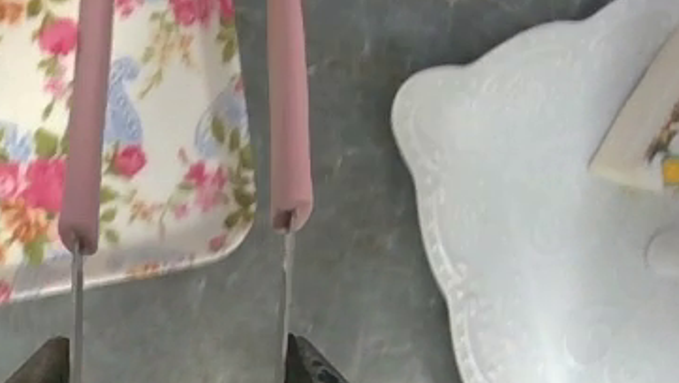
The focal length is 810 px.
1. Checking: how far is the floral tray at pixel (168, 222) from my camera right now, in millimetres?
321 mm
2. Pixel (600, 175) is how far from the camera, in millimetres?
389 mm
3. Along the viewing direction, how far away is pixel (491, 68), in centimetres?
35.1 cm
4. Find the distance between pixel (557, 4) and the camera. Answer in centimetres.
38.0 cm
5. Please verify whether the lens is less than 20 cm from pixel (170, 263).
No
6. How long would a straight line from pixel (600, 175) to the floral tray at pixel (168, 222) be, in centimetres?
19.5 cm
